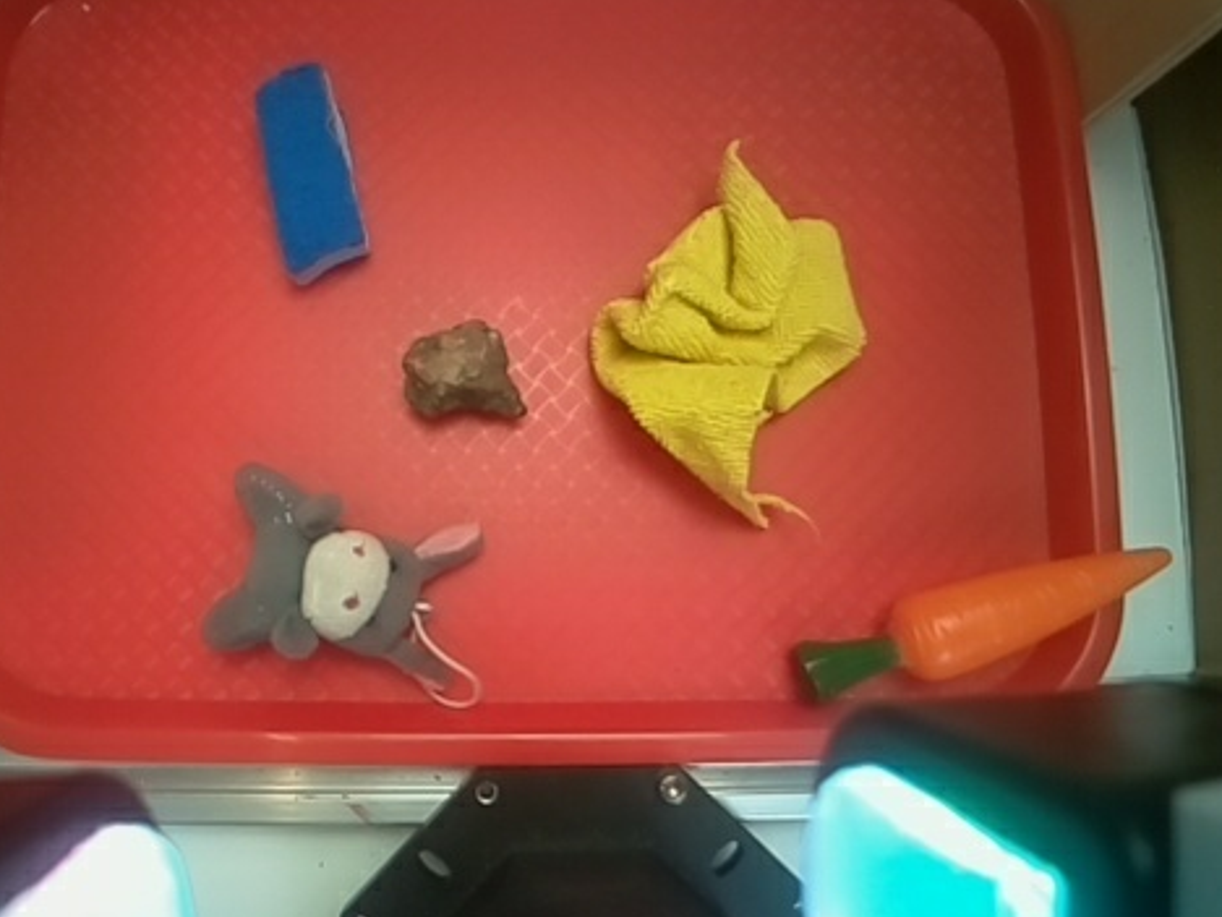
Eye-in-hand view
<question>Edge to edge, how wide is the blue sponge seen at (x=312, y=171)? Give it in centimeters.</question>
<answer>Around 3.1 centimeters across.</answer>
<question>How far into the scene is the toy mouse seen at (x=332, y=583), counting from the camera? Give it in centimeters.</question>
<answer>The camera is 27.9 centimeters from the toy mouse seen at (x=332, y=583).</answer>
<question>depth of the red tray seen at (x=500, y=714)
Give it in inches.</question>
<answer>Close to 11.6 inches.</answer>
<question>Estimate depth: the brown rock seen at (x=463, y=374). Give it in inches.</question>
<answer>It's roughly 11.7 inches from the lens.</answer>
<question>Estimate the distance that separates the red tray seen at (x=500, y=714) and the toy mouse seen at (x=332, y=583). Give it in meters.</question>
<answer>Around 0.073 meters, point to point.</answer>
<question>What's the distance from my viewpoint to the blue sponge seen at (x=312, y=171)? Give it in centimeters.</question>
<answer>About 31.0 centimeters.</answer>
